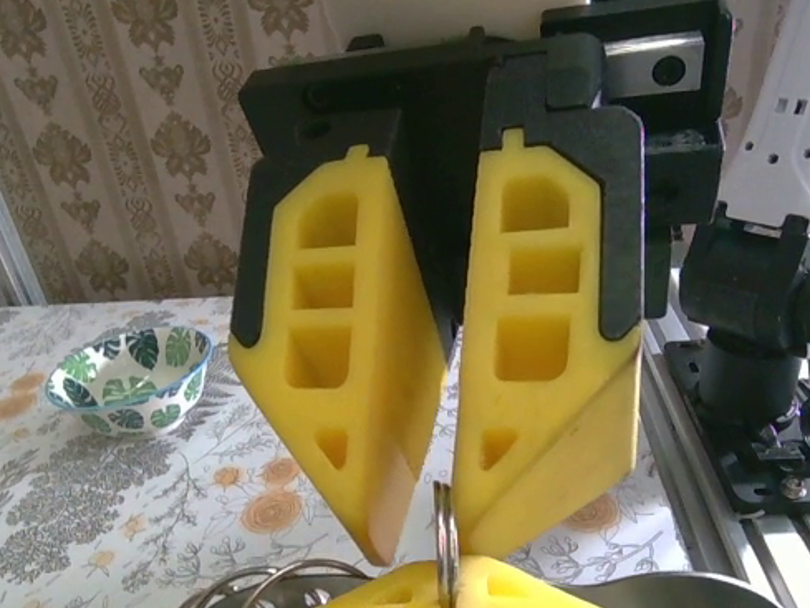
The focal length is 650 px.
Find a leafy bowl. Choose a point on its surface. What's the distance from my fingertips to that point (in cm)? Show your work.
Where the fingertips would meet: pixel (452, 593), depth ≈ 9.4 cm
Leafy bowl: pixel (130, 401), depth ≈ 45.4 cm
Ahead = object depth − fingertip depth = 45.4 − 9.4 = 36.0 cm
Right of the fingertips ≈ -22.1 cm
Down from the fingertips ≈ -0.3 cm
Total distance = √(ahead² + right² + down²) = √(36.0² + (-22.1)² + (-0.3)²) = 42.2 cm
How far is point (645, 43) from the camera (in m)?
0.118
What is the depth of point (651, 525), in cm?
38.6
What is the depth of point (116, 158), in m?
0.715
